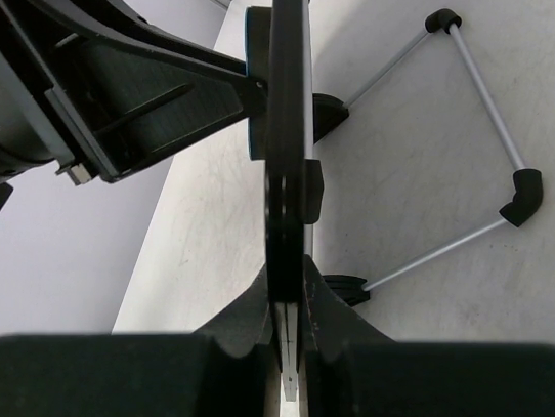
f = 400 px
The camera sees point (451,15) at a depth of 237 millimetres.
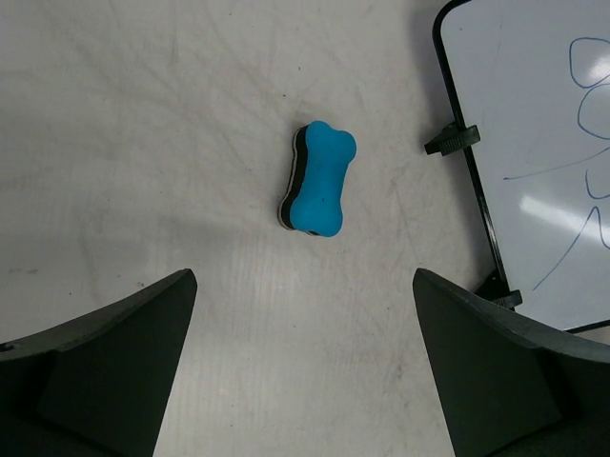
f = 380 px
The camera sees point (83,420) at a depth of 77 millimetres.
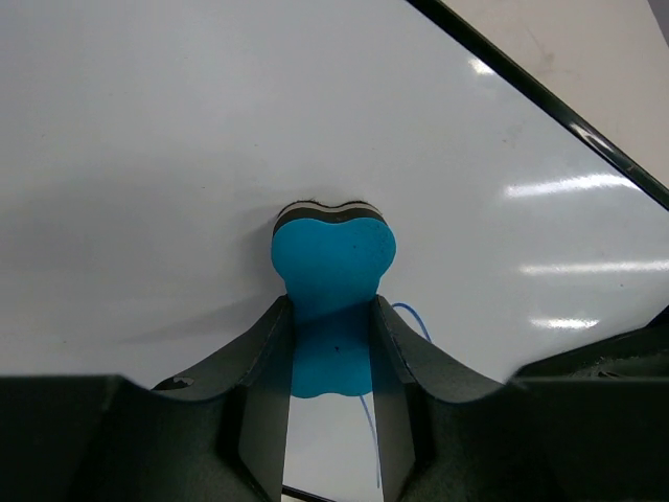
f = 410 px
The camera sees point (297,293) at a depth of 127 millimetres.
